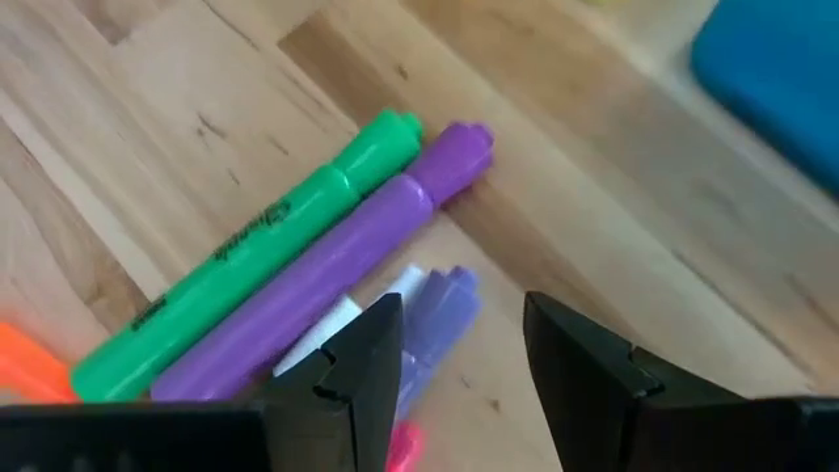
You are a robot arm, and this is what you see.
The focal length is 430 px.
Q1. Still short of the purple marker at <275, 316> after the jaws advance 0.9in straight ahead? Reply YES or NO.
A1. NO

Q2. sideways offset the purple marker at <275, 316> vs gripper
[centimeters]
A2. 5.5cm to the left, roughly.

